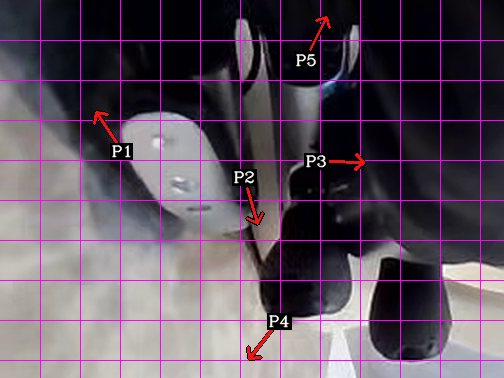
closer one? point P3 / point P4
Point P3.
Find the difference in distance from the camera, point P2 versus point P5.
64mm.
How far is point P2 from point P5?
73mm.
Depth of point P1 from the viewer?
132mm.
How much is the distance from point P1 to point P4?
73mm.
